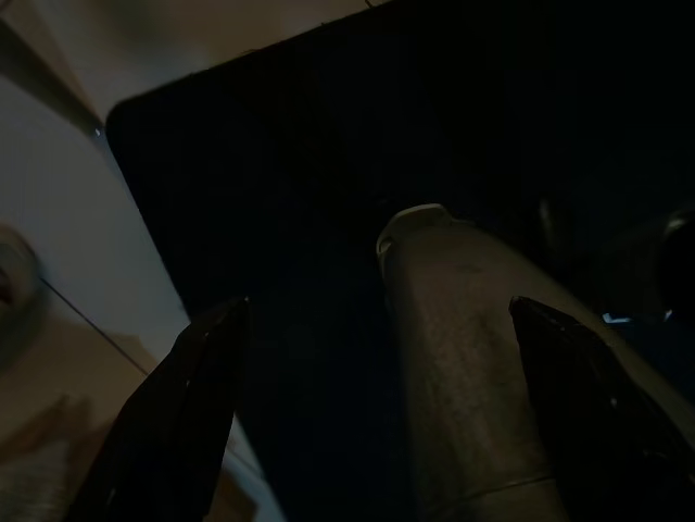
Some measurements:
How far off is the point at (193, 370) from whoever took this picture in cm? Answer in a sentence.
I'd say 7.7 cm.
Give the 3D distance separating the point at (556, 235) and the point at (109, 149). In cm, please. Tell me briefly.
Just about 64.7 cm.
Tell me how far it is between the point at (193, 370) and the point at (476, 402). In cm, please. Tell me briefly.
Roughly 6.7 cm in a straight line.
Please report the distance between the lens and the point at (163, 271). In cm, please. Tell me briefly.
Roughly 64.1 cm from the viewpoint.
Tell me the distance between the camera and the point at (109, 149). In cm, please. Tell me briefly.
60.2 cm, roughly.
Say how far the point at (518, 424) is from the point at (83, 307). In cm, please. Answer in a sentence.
I'd say 69.9 cm.
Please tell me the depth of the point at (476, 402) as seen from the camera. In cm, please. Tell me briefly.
Estimated at 10.8 cm.
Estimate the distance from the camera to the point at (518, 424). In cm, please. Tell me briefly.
10.1 cm from the camera.
